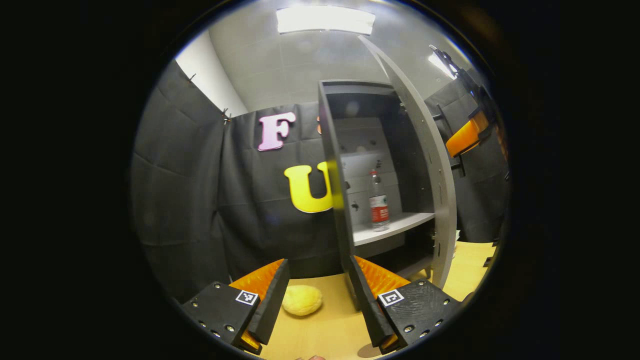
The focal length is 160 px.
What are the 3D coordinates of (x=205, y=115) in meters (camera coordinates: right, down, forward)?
(-0.886, -0.596, 0.901)

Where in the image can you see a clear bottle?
(379, 201)

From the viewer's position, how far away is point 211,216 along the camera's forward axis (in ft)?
2.634

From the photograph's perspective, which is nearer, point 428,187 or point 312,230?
point 428,187

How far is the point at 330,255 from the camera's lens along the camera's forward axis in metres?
0.836

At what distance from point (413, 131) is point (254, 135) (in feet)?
3.251

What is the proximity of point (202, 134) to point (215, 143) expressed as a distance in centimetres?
14.3

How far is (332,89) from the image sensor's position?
508 millimetres

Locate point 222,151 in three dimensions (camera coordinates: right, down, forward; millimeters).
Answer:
(-718, -266, 1016)

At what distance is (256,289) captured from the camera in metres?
0.087

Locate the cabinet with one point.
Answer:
[332, 165]

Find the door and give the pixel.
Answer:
(431, 147)

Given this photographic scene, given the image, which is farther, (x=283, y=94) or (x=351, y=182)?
(x=283, y=94)

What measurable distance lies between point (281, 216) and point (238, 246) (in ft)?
1.210

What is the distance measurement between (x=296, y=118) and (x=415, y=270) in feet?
4.089

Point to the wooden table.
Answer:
(325,330)

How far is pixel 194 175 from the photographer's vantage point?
0.746 metres

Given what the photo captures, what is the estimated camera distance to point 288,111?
43.93 inches

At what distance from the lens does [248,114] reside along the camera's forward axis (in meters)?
1.120

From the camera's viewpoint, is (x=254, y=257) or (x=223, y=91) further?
(x=223, y=91)

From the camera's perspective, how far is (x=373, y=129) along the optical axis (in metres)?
0.778
